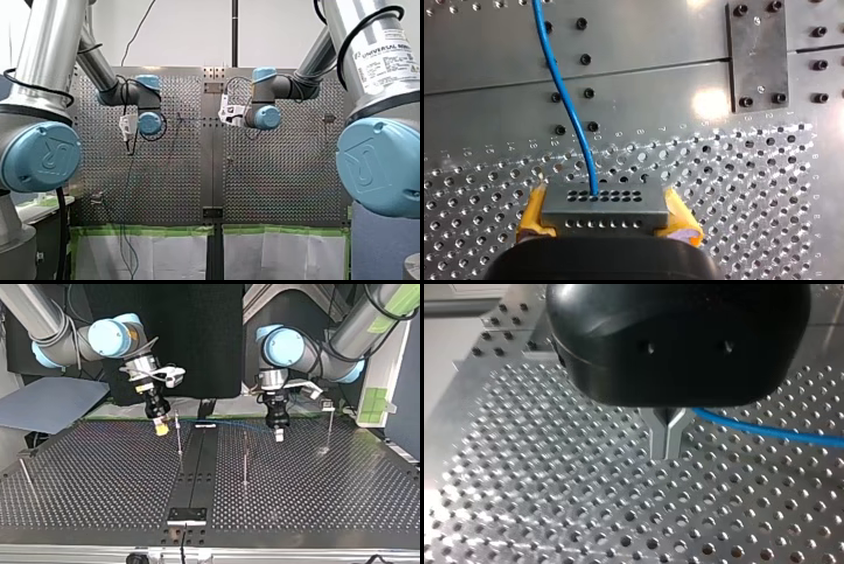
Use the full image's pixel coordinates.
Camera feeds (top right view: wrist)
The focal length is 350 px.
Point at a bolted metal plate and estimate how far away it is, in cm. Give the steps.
Pixel: (757, 55)
Endpoints: (730, 57), (786, 53)
Span in the image = √((786 − 730)² + (57 − 53)²) = 56 px
Physical span ≈ 5.0 cm
Depth = focal length × physical span ÷ span in the image = 350 × 5.0 ÷ 56 = 31.2 cm
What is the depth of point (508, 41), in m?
0.310
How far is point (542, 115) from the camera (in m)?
0.320
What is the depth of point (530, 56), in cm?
31.3
